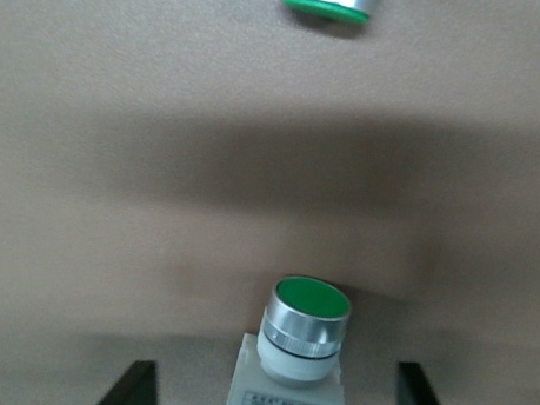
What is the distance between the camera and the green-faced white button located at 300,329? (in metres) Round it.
approx. 0.14 metres
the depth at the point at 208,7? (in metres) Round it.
approx. 0.13 metres
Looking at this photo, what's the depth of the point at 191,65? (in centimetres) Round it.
approx. 14 centimetres
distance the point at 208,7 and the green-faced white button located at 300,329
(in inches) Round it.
approx. 4 inches
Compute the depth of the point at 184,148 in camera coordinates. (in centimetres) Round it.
approx. 15 centimetres
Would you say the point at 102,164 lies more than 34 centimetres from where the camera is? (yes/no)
no
